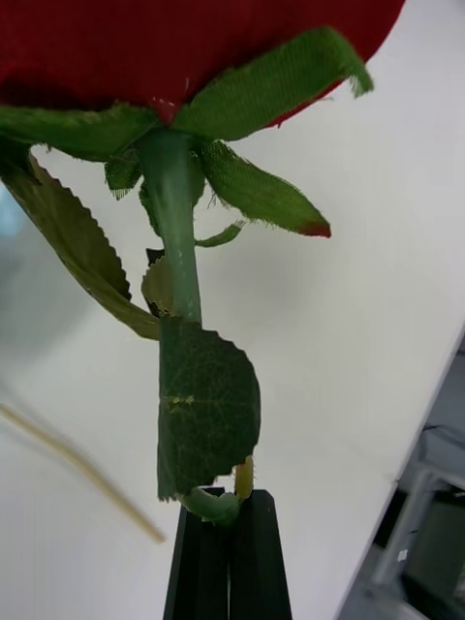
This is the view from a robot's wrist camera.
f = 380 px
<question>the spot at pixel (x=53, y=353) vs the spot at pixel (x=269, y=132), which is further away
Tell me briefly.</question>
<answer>The spot at pixel (x=269, y=132) sits farther back.</answer>
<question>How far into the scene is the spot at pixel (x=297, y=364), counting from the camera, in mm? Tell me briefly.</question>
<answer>It's roughly 293 mm from the lens.</answer>
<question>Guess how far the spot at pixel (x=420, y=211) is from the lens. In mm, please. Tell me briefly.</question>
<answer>369 mm from the camera.</answer>
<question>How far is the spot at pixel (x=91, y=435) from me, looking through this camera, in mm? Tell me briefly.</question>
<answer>Around 230 mm.</answer>
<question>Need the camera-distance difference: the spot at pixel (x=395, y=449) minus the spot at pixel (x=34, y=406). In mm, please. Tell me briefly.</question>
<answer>It's 102 mm deeper.</answer>
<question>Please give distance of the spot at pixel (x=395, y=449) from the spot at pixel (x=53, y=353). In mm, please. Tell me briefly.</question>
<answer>It's about 281 mm.</answer>
